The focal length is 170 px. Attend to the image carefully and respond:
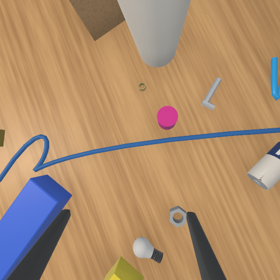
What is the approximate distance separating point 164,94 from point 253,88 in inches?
4.29

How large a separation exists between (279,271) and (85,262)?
23.0cm

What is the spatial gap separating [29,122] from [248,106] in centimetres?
29.0

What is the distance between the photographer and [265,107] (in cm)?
20.0

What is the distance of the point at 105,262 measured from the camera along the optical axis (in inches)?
8.50

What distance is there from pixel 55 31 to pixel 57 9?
33mm

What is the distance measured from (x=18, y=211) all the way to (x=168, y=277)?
7.63 inches

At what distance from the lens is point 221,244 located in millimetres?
198

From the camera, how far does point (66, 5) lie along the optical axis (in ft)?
0.80

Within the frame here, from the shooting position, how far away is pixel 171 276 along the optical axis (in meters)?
0.20

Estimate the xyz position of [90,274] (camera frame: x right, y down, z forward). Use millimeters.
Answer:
(-62, 171, 218)

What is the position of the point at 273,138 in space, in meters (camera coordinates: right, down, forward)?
(0.158, -0.001, 0.197)

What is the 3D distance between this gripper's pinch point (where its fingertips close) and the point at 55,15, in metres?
0.29

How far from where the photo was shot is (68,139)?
0.23m

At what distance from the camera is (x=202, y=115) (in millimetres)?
210

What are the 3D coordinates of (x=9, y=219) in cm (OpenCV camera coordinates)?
(-15.3, 9.3, 20.2)

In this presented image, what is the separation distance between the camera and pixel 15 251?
19.9 cm

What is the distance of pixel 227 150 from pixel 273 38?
0.15 metres

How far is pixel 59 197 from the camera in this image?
205 millimetres
